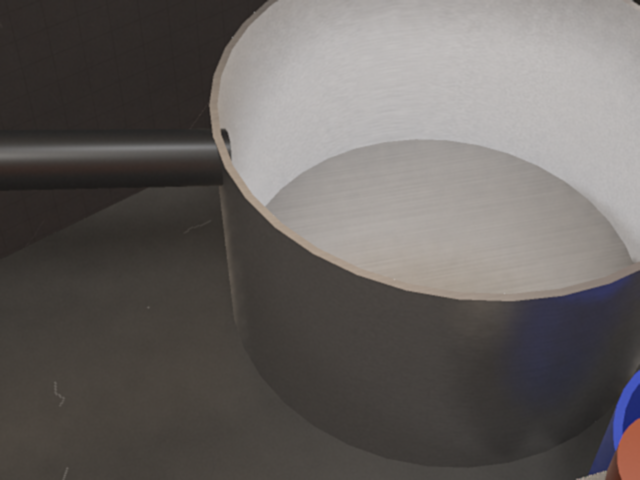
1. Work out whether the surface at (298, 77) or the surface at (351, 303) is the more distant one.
surface at (298, 77)
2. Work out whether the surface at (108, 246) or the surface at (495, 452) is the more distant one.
surface at (108, 246)
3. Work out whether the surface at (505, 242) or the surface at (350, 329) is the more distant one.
surface at (505, 242)
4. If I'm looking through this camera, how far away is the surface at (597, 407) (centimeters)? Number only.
44.5
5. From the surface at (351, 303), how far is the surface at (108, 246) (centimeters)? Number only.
18.4
